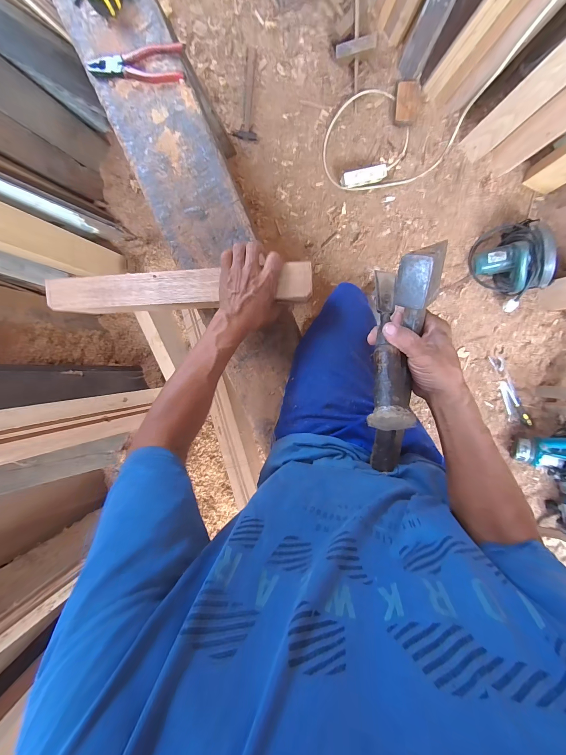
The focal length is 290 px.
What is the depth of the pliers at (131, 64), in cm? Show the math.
Opposite edges: (86, 63), (183, 53)
Actual size across the line of sight ≈ 18.8 cm
Size in the image = sqrt((183 - 86)^2 + (63 - 53)^2) = 98 px
Distance from the camera = focal length * actual size / size in the image = 290 * 18.8 / 98 = 55.6 cm
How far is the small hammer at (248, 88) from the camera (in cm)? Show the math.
Opposite edges: (248, 47), (249, 142)
Actual size across the line of sight ≈ 35.4 cm
Size in the image = sqrt((249 - 248)^2 + (142 - 47)^2) = 95 px
Distance from the camera = focal length * actual size / size in the image = 290 * 35.4 / 95 = 108.1 cm
